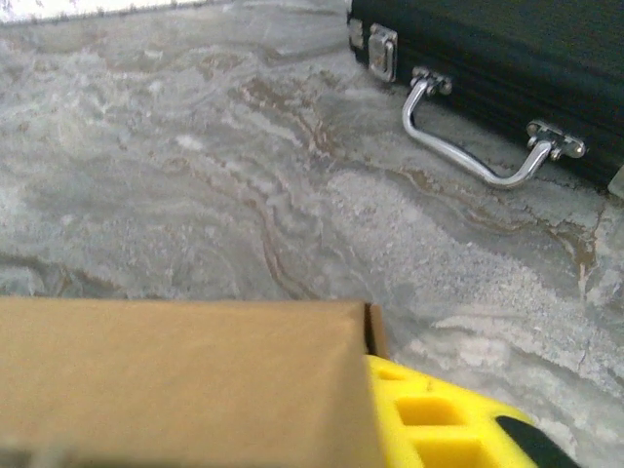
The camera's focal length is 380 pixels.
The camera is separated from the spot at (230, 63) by 38.9 cm.
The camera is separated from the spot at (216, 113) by 34.4 cm.
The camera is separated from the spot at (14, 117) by 40.1 cm.
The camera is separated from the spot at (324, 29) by 39.9 cm.
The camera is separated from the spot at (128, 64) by 42.6 cm.
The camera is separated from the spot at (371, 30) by 29.2 cm.
